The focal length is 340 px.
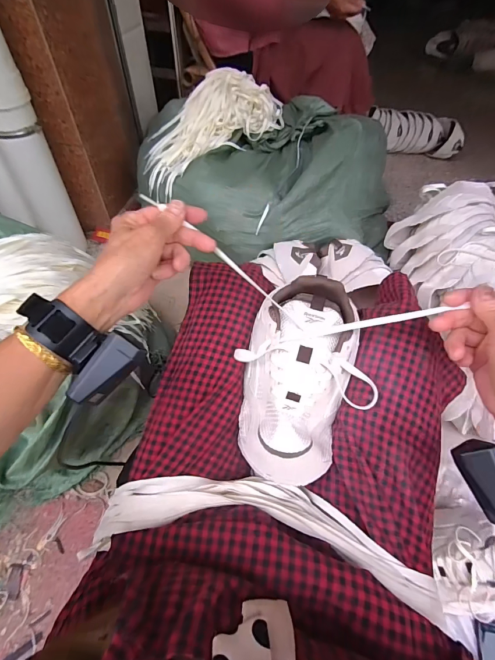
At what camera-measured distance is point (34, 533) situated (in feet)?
2.240

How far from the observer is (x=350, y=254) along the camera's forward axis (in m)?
0.731

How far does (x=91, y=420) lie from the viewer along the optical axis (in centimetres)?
61.2

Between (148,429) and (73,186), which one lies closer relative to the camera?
(148,429)

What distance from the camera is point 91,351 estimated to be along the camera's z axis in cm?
29.0

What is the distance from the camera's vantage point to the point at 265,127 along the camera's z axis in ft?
2.727

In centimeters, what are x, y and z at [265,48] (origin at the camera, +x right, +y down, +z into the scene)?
(5.5, -86.6, 103.3)

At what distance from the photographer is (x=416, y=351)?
37.8 centimetres

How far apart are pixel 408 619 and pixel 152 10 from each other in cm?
153.7

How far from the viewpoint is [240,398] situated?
0.418 m

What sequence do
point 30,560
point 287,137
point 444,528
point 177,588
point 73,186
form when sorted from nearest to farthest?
point 177,588 < point 444,528 < point 30,560 < point 287,137 < point 73,186

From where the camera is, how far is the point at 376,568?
1.001 feet

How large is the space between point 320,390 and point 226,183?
55.9cm

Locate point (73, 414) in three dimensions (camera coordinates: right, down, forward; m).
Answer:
(-0.295, 0.143, 0.570)

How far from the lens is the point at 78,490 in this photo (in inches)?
28.59

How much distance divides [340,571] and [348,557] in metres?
0.047

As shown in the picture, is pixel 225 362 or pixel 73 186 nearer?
pixel 225 362

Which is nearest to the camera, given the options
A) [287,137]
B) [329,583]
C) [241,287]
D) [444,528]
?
[329,583]

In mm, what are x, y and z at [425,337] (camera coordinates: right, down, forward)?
(204, 9, 384)

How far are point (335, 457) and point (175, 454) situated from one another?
0.178 metres

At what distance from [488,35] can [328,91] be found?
165.3 cm

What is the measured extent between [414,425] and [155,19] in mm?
1400

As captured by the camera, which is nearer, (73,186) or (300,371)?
(300,371)
